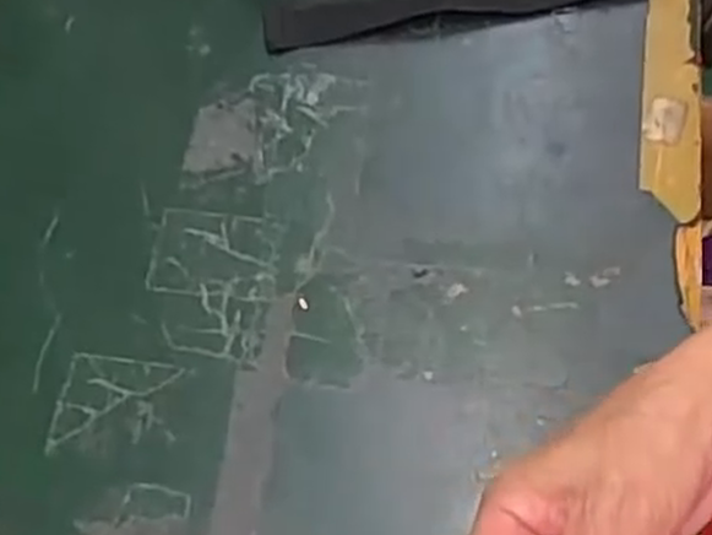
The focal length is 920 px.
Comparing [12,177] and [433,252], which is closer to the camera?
[433,252]

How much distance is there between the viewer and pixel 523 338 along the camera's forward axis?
0.415 metres

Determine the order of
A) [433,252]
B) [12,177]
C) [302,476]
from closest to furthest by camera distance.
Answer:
1. [302,476]
2. [433,252]
3. [12,177]

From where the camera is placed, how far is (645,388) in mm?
295

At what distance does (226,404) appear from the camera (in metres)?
0.418

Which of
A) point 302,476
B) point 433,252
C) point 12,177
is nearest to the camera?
point 302,476

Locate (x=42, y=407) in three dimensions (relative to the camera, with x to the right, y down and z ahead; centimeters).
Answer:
(-14.2, 6.5, 42.7)

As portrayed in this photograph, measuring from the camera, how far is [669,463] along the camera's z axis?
0.895 feet

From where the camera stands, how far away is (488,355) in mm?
413

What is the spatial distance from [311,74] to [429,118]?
0.228 feet

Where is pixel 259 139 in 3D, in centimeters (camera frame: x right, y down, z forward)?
(-4.8, -6.4, 48.5)

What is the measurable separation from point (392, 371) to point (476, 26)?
0.654ft

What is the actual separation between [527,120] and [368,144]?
81 mm

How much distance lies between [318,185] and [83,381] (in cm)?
14.5

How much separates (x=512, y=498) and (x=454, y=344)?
13.1cm

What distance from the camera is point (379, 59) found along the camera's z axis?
500 mm

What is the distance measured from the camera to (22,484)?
1.350ft

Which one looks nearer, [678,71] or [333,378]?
[333,378]

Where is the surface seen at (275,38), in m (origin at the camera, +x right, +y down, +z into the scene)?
(-0.042, -0.120, 0.512)

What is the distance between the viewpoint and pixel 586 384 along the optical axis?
399 millimetres

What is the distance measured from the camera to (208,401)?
1.377 ft

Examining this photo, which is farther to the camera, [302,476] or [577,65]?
[577,65]

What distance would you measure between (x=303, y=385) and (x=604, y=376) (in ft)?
0.443
